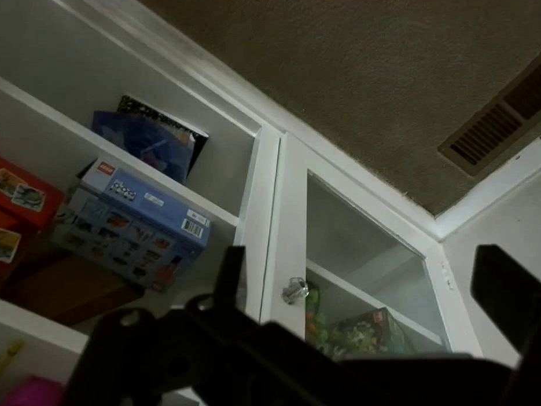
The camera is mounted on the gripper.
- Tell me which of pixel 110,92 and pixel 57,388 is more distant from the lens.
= pixel 110,92
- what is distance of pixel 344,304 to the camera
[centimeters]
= 79.9
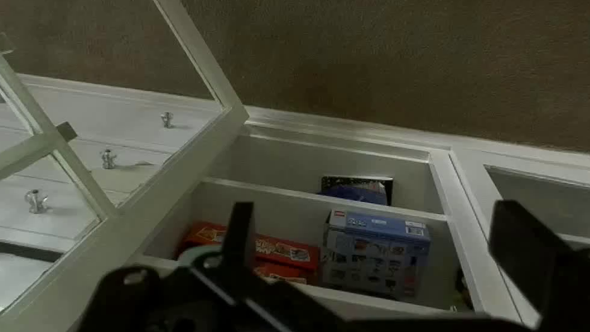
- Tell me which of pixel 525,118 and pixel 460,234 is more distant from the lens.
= pixel 525,118
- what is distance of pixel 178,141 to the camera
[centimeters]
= 105.2
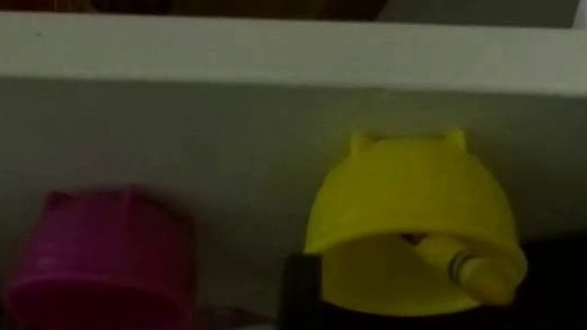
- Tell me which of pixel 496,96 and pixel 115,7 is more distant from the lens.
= pixel 115,7
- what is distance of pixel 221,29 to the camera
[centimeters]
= 21.4
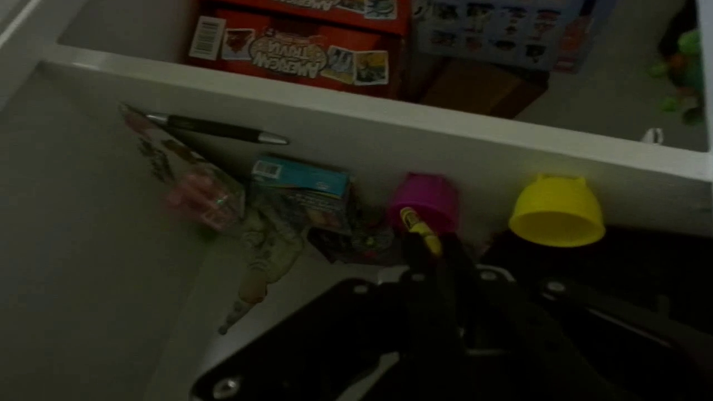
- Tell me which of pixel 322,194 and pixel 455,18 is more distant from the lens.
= pixel 455,18
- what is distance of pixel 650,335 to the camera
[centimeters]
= 9.8
